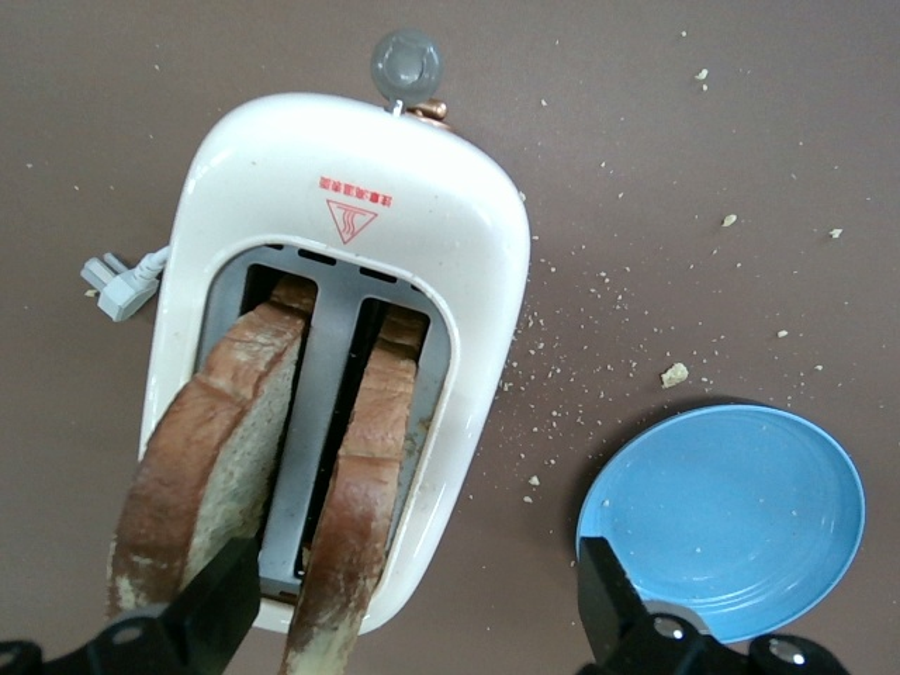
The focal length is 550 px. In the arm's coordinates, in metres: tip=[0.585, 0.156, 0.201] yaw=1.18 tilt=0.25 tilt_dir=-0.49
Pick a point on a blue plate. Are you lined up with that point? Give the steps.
Blue plate: pixel (729, 509)
Going straight down, the gripper lands at: (430, 465)
Gap right in the picture ≈ 0.202 m
Gap up in the picture ≈ -0.136 m
Picture right, in the arm's axes = (cos(yaw), sin(yaw)) = (cos(1.18), sin(1.18)) = (0.381, 0.925)
Picture up, in the arm's axes = (-sin(yaw), cos(yaw)) = (-0.925, 0.381)
Move = gap right · picture right + gap up · picture up = 0.202 · (0.381, 0.925) + (-0.136) · (-0.925, 0.381) = (0.203, 0.135) m
Target = tip + move = (0.585, 0.156) + (0.203, 0.135) = (0.788, 0.291) m
Length of the move = √(0.203² + 0.135²) = 0.244 m
Lined up (within 0.02 m)? 0.244 ≥ 0.02, so no
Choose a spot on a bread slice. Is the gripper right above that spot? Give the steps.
Bread slice: pixel (348, 556)
Going straight down, the gripper lands at: (430, 465)
Gap right in the picture ≈ -0.016 m
Gap up in the picture ≈ 0.017 m, after correcting for the viewing angle (in raw pixels, the point is below the landing spot)
Picture right, in the arm's axes = (cos(yaw), sin(yaw)) = (cos(1.18), sin(1.18)) = (0.381, 0.925)
Picture up, in the arm's axes = (-sin(yaw), cos(yaw)) = (-0.925, 0.381)
Move = gap right · picture right + gap up · picture up = -0.016 · (0.381, 0.925) + 0.017 · (-0.925, 0.381) = (-0.022, -0.008) m
Target = tip + move = (0.585, 0.156) + (-0.022, -0.008) = (0.563, 0.148) m
Length of the move = √((-0.022)² + (-0.008)²) = 0.023 m
Lined up (within 0.02 m)? 0.023 ≥ 0.02, so no
